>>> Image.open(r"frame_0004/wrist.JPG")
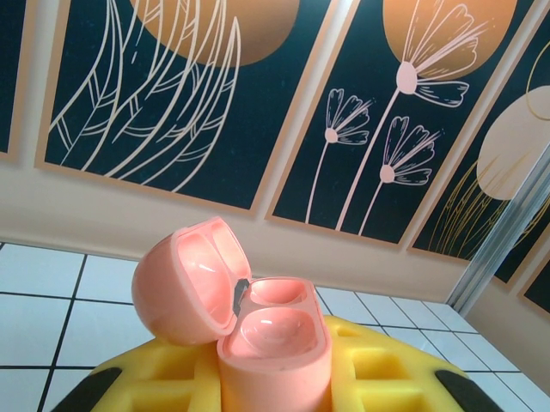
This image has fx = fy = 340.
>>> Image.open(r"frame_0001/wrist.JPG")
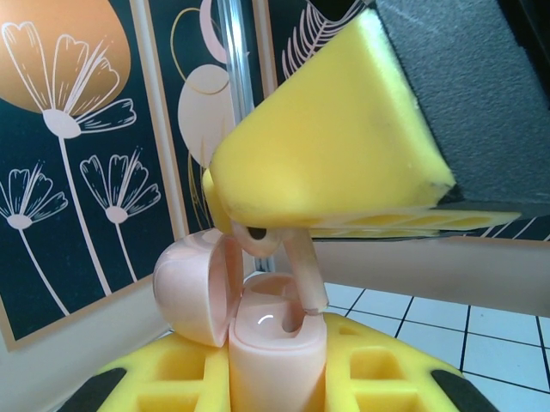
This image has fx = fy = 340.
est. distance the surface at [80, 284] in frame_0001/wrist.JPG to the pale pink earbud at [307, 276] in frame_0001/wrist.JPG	23 in
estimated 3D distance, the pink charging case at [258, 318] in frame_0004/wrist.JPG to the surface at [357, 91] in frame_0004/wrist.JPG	21 in
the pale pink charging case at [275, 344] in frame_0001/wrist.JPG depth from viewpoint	3 in
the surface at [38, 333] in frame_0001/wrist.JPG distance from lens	20 in
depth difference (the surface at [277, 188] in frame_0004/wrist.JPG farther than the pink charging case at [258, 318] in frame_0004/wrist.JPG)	20 in
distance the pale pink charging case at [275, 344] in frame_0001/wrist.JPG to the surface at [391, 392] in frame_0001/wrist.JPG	1 in
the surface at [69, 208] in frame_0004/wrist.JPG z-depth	20 in
